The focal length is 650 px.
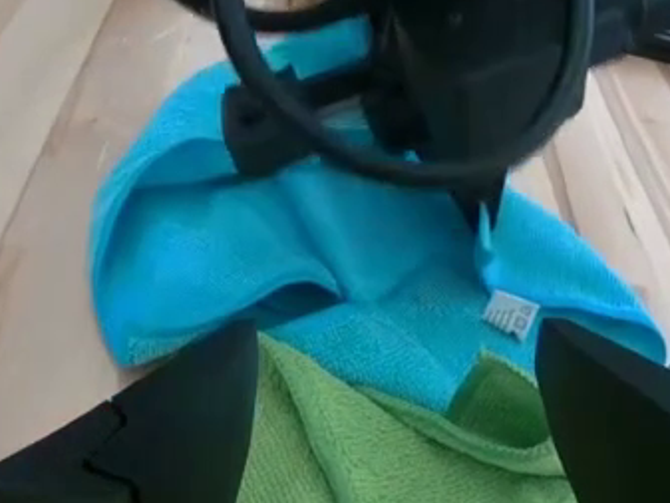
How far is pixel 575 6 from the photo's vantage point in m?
0.172

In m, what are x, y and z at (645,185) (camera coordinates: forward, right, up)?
(0.402, 0.198, 0.042)

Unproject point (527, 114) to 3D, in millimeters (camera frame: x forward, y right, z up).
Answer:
(181, 55, 39)

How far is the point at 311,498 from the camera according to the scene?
0.180 meters

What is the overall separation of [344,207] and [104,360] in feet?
0.405

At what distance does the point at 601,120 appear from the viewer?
0.441m

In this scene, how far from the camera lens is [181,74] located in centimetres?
36.1

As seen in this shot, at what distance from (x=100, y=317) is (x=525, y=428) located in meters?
0.158

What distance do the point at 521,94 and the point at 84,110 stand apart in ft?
0.763

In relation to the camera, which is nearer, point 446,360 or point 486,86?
point 486,86

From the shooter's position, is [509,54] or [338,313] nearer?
[509,54]

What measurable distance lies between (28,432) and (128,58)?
0.220 metres

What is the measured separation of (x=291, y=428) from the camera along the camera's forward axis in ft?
0.637

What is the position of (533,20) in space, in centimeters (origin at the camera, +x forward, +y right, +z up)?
(17.5, 5.5, 6.4)

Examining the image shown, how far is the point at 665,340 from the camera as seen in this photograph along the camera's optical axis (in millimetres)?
318

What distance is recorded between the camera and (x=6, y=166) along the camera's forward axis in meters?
0.290

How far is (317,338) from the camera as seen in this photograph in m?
0.221

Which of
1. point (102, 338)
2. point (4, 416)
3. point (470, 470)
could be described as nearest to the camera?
point (470, 470)

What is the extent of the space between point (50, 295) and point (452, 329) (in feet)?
0.546

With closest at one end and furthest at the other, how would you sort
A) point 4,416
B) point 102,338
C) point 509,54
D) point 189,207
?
point 509,54 < point 4,416 < point 102,338 < point 189,207

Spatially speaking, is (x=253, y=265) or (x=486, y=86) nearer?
(x=486, y=86)

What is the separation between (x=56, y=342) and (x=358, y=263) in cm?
12.4

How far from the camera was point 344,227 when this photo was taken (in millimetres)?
290
